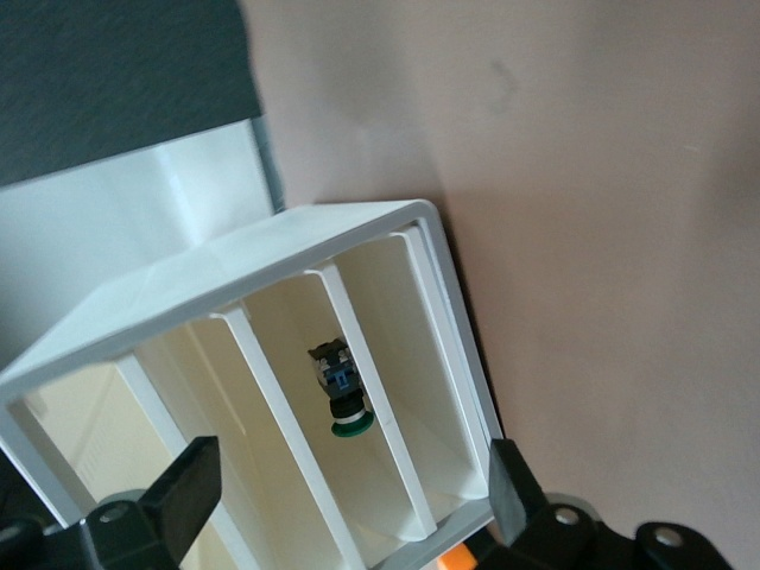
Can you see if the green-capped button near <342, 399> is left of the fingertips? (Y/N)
Y
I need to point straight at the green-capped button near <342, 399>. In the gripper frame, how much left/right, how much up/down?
You'd move 0.025 m left and 0.050 m down.
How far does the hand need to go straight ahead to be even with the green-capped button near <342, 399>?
Around 0.221 m to go.
